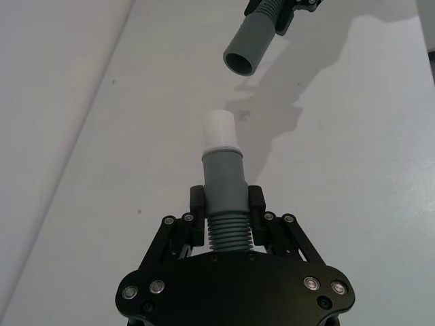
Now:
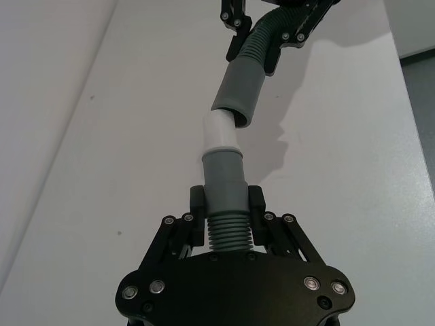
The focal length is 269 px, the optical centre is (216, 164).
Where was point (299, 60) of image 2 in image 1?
[323, 45]
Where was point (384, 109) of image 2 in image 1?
[410, 99]
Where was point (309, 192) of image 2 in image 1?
[325, 179]
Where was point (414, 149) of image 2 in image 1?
out of view
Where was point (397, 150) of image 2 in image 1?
[421, 141]
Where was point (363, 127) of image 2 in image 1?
[387, 116]
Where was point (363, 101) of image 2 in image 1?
[388, 90]
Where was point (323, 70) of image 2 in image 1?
[347, 57]
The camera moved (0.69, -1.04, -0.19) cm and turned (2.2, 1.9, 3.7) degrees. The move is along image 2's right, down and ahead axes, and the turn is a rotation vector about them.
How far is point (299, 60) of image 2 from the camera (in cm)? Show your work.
Same point in image 1: (323, 45)
Lens distortion: small
Corrected for the turn = (323, 45) rotated by (-2.2, -1.9, -3.7) degrees = (304, 52)
Shift in y = 52 - 60 = -8 px, too small to triangulate
Depth ≈ 35.8 cm
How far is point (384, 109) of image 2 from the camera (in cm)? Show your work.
Same point in image 1: (410, 99)
Lens distortion: small
Corrected for the turn = (410, 99) rotated by (-2.2, -1.9, -3.7) degrees = (391, 99)
Shift in y = 99 - 109 = -10 px
Pixels from centre = 99 - 164 = -65 px
Depth = (focal length * move down - pixels from centre * move ahead) / shift = (269 * (-1.04) - (-65) * (-0.19)) / (-10) = (-279.76 - 12.35) / (-10) = -292.11 / (-10) = 29.2 cm
